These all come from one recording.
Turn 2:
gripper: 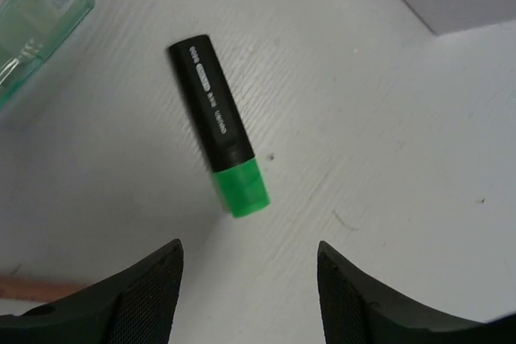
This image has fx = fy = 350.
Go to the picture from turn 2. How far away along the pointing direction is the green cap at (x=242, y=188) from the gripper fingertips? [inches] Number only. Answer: 2.4
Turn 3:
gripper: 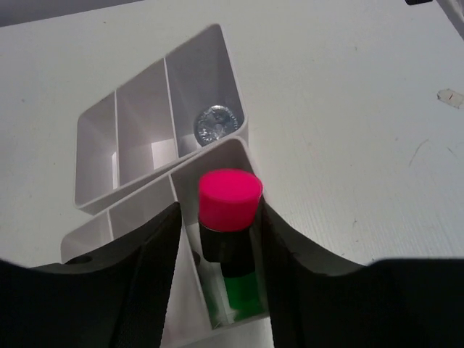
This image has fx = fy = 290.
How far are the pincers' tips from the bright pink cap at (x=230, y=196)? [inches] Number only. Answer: 1.5
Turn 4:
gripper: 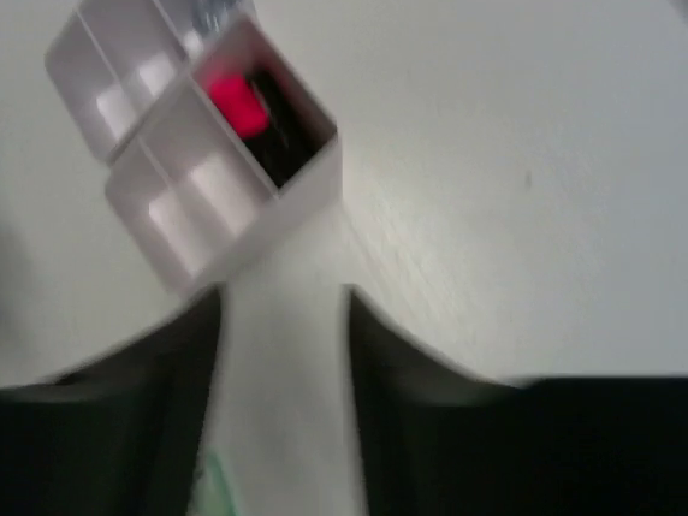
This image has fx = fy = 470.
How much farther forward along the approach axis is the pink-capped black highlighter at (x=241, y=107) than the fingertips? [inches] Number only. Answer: 6.7
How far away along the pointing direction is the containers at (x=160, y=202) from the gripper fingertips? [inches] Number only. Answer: 7.4
